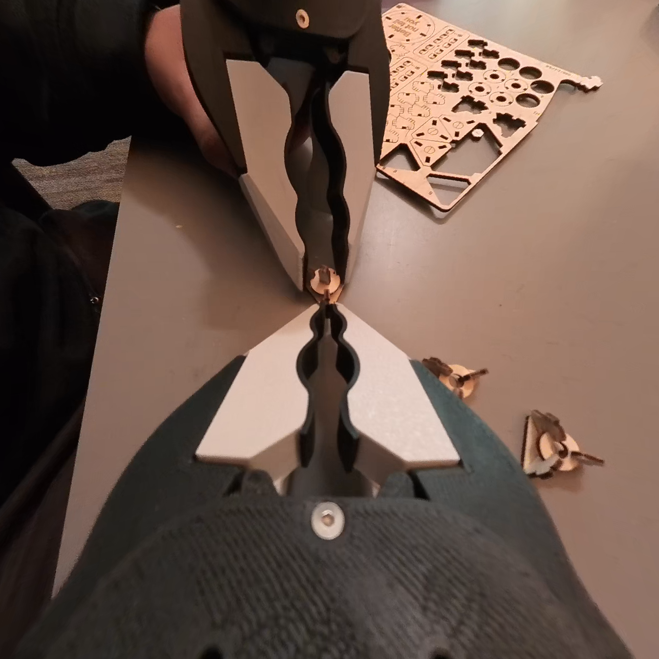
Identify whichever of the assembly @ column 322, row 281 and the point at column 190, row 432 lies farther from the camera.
The assembly @ column 322, row 281
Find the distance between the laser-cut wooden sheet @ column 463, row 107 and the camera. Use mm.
About 223mm
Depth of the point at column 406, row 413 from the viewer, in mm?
About 75mm
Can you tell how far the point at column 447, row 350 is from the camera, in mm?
About 158mm
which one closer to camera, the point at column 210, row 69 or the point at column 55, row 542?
The point at column 210, row 69
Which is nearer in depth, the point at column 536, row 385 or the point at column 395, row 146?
The point at column 536, row 385
